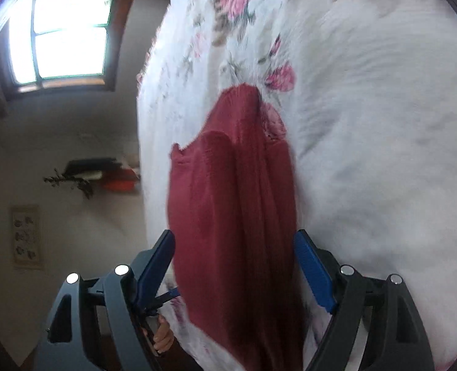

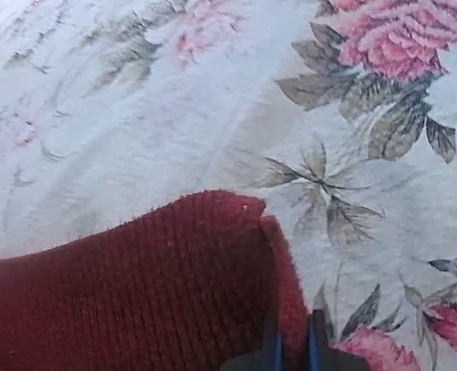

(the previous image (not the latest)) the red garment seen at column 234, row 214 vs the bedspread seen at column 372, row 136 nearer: bedspread
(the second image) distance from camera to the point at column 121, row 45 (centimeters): 38.8
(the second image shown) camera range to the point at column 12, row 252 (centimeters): 30.0
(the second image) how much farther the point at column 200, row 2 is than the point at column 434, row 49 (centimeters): 14.5
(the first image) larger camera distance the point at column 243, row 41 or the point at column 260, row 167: point at column 243, row 41
